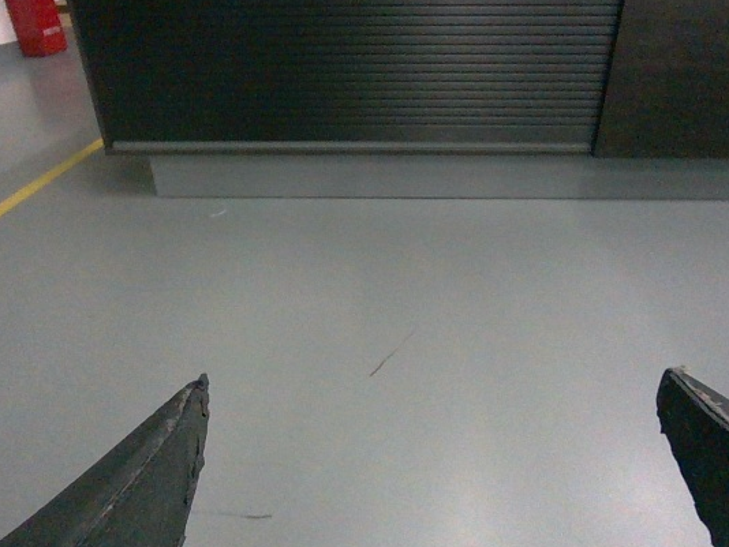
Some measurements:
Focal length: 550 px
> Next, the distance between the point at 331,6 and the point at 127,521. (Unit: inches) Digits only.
56.4
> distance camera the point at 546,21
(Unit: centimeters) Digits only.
131.0
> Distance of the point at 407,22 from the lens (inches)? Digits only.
52.6
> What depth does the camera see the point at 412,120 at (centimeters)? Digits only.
145.7
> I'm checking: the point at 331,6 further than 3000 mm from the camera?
no
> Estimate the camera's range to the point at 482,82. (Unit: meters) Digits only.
1.393
